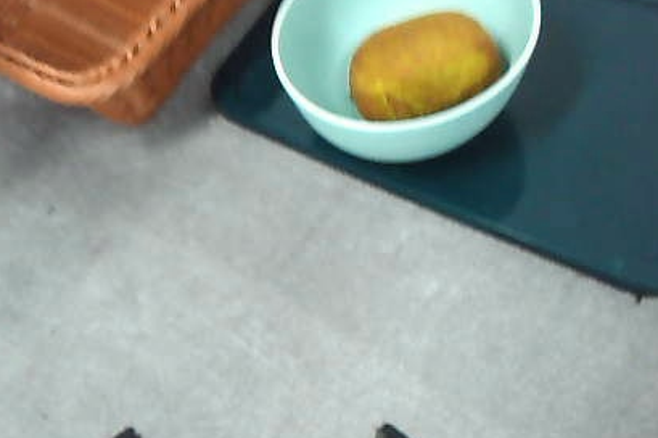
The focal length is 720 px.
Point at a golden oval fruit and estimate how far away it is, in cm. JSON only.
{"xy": [427, 65], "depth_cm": 33.5}
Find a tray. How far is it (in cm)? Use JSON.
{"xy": [628, 166], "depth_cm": 33.5}
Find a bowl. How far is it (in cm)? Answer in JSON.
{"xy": [403, 136], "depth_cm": 31.9}
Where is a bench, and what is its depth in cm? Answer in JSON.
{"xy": [209, 309], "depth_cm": 35.7}
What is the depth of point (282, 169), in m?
0.387
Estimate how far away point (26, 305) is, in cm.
38.6
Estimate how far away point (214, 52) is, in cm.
44.0
